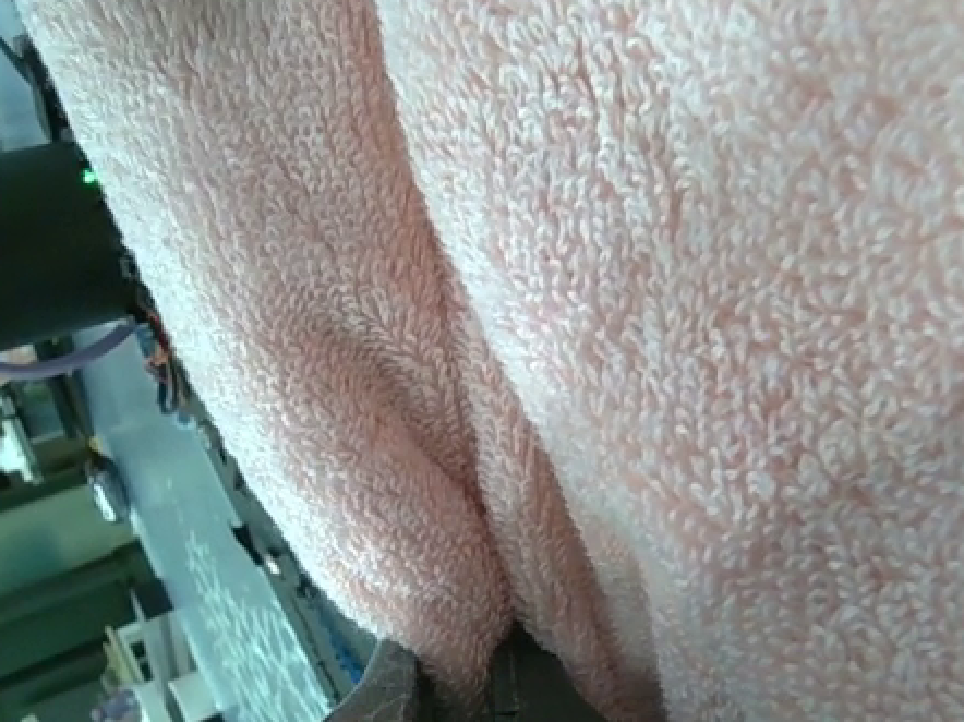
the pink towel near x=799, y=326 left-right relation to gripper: Right
